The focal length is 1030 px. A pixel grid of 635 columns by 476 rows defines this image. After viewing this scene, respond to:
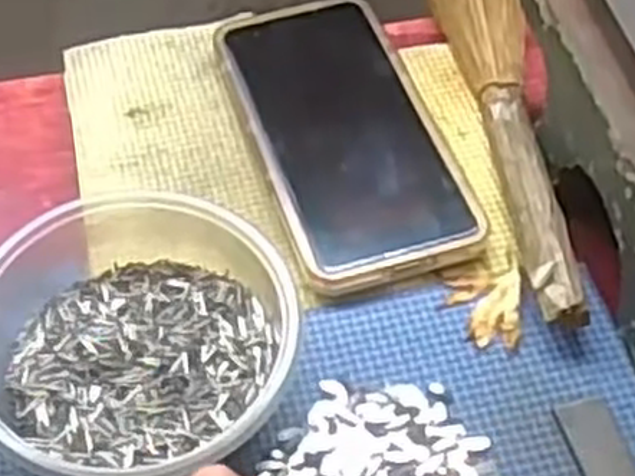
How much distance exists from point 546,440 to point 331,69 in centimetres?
19.1

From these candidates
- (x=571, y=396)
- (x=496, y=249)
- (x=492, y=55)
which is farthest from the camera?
(x=492, y=55)

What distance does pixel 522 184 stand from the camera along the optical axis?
1.392 feet

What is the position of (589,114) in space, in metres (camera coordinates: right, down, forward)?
(0.102, -0.046, 0.396)

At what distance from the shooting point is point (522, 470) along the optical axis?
36.5cm

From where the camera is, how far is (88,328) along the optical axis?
1.210ft

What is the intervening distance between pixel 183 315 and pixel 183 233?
33mm

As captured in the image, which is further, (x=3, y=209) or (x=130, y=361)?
(x=3, y=209)

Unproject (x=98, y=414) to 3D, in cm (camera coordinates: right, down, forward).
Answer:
(-7.5, 6.1, 34.9)

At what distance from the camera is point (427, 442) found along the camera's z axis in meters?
0.367

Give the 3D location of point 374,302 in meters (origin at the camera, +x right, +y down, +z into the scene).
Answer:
(0.022, 0.026, 0.409)

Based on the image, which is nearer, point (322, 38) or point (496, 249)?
point (496, 249)

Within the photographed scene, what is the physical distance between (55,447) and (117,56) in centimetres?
22.2

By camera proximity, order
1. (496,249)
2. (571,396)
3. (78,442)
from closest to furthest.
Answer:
(78,442) → (571,396) → (496,249)

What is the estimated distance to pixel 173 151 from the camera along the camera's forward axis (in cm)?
45.7

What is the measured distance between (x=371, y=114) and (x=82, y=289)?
0.490 feet

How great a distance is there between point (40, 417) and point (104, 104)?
0.578ft

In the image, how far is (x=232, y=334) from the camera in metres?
0.370

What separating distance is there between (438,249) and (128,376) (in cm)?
13.5

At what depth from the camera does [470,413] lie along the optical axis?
378 mm

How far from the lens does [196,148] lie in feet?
1.500

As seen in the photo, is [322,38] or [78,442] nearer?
[78,442]

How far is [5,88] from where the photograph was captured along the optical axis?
493 mm
